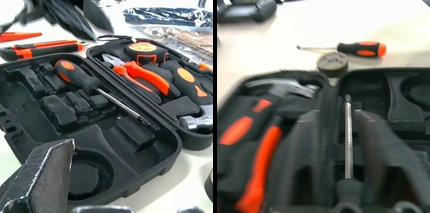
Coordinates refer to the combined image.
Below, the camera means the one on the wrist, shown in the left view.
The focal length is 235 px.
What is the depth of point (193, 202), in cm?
21.1
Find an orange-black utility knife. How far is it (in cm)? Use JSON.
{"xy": [42, 48], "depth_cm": 38.8}
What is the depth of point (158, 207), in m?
0.202
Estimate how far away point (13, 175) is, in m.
0.065
